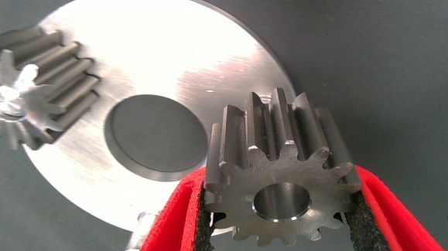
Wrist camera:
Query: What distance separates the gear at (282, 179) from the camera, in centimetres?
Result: 7.7
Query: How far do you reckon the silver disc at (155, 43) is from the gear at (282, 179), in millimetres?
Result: 77
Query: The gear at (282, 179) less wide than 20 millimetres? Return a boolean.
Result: false
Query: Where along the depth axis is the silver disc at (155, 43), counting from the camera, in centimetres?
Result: 12.0
